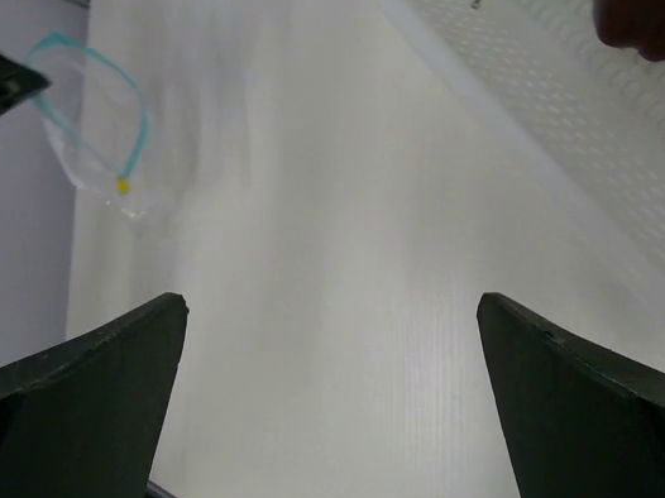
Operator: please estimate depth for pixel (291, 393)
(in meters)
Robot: Close to 0.443 m.
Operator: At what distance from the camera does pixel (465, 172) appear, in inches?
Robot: Somewhere near 13.3 in.
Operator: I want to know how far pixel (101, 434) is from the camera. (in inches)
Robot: 3.9 in.
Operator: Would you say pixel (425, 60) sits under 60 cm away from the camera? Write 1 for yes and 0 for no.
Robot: 1
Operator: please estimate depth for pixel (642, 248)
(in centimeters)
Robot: Looks like 17.9 cm.
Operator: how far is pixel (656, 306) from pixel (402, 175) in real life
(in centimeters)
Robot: Close to 22.4 cm.
